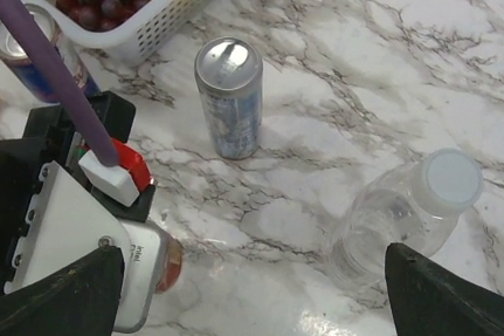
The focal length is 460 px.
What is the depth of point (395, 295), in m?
0.137
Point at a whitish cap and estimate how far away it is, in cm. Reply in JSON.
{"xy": [447, 180], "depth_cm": 22.4}
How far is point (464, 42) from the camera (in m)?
0.515
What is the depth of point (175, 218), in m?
0.447
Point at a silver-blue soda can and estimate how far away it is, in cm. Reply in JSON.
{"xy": [229, 98], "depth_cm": 34.6}
